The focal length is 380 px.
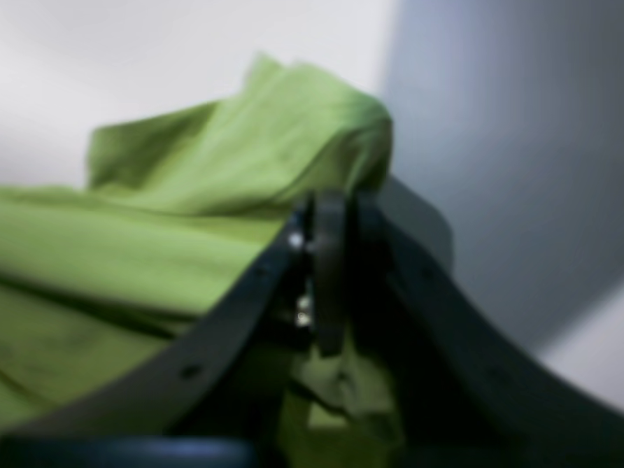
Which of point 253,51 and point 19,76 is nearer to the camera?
point 253,51

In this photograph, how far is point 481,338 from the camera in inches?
2.47

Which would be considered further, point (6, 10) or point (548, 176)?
point (6, 10)

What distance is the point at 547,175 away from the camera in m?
0.139

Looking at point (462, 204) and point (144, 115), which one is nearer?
point (462, 204)

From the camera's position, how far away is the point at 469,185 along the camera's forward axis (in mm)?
152

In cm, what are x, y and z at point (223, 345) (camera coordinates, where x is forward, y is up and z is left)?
(6.6, -1.9, 1.5)

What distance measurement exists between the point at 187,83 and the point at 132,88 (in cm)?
5.0

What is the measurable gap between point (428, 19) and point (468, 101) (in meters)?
0.045

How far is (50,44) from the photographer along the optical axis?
0.314m

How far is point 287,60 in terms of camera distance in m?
0.201

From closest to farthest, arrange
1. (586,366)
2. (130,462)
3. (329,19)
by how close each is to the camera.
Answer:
(130,462) → (586,366) → (329,19)

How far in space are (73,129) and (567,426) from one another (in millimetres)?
326

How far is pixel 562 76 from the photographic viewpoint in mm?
141

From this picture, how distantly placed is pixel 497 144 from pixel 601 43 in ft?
0.168

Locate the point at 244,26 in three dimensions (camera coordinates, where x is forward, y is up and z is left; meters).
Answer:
(0.221, 0.117, 0.037)

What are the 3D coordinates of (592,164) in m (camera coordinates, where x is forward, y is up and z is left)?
(0.132, 0.025, -0.103)

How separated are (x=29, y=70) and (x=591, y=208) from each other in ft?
1.309

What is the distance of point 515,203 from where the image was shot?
14.3 cm

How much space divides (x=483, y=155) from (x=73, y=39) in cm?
30.9

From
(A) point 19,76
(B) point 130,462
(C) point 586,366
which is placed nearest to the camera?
(B) point 130,462

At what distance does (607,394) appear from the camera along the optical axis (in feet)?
0.400

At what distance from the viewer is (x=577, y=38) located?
0.140 metres
